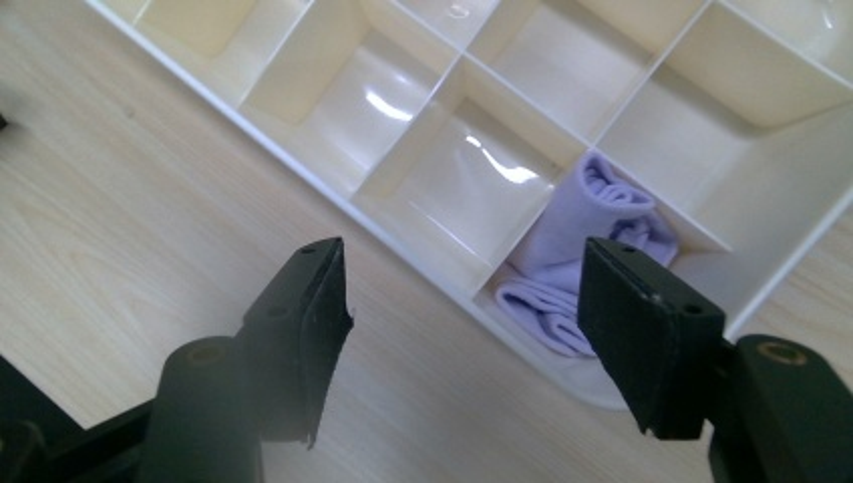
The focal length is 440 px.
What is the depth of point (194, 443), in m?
0.052
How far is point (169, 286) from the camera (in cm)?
22.6
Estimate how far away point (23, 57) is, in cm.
23.7
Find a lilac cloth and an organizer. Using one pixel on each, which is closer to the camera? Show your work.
Lilac cloth: pixel (596, 206), depth ≈ 14.0 cm
Organizer: pixel (431, 105), depth ≈ 16.5 cm
Comparison: 14.0 < 16.5
Answer: lilac cloth
